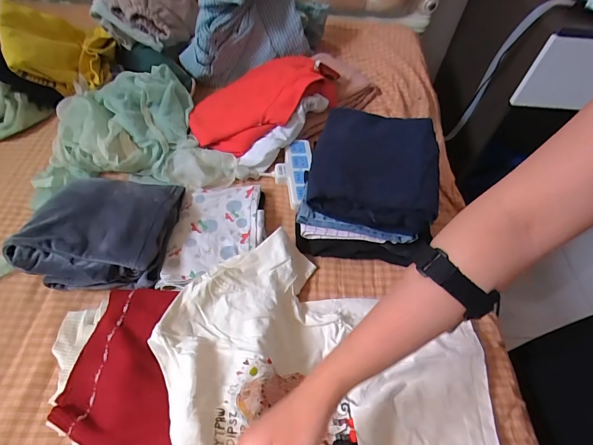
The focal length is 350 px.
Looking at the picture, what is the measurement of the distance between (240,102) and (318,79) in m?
0.198

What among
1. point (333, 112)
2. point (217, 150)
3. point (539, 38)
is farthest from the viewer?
point (539, 38)

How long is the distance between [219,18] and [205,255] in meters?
0.569

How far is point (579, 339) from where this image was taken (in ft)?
1.903

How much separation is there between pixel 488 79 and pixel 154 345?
1099 millimetres

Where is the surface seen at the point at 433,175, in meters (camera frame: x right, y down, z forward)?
(0.228, -0.079, 0.599)

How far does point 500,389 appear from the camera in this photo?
546 mm

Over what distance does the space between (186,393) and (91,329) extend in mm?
225

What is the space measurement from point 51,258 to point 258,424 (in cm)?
40.9

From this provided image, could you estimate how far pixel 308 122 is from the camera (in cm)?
84.0

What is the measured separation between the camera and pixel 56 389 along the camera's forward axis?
1.599 ft

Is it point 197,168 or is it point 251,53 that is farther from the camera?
point 251,53

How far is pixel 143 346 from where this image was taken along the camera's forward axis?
47.3cm

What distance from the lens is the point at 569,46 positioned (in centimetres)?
86.9

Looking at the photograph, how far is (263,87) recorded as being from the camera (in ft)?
2.731

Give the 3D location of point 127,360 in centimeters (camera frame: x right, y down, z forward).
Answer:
(-22.1, 18.1, 45.3)

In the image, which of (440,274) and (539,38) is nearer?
(440,274)

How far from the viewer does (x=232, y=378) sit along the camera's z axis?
1.466 feet

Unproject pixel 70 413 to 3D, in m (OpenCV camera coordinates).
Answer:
(-0.278, 0.235, 0.423)

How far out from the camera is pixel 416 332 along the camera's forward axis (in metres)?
0.312

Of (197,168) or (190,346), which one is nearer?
(190,346)

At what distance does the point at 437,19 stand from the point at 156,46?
0.971 metres

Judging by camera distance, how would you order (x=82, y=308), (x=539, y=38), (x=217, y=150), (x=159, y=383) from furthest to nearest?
(x=539, y=38), (x=217, y=150), (x=82, y=308), (x=159, y=383)
